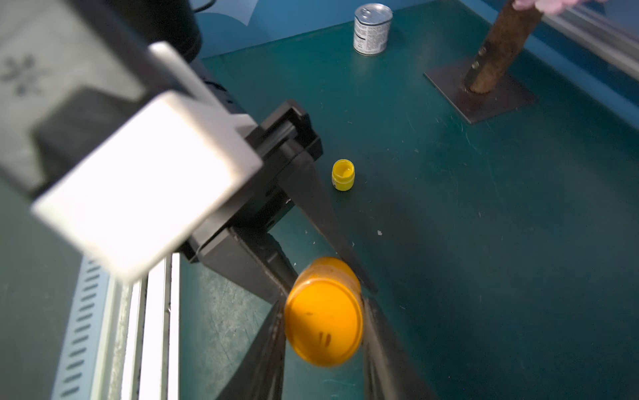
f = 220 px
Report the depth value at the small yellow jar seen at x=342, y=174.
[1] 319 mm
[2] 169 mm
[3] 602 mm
1
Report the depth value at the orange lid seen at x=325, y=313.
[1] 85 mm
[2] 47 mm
1
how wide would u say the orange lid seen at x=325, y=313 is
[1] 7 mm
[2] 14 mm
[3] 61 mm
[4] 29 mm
4
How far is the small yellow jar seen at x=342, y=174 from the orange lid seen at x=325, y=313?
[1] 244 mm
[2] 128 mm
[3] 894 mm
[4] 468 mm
1
